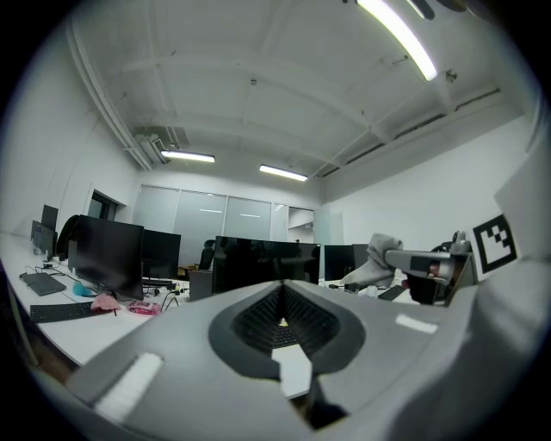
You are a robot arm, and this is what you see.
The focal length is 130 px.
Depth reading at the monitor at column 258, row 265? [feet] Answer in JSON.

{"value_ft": 2}

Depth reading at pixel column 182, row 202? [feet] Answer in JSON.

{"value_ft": 9}

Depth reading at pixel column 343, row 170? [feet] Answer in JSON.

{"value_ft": 11}

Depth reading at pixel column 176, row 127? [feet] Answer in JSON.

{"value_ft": 7}

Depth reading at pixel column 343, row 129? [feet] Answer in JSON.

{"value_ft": 8}

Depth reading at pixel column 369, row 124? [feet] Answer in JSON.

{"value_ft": 6}

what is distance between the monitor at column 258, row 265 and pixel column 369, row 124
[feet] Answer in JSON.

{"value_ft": 10}

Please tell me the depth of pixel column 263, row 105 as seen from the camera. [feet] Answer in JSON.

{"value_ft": 6}

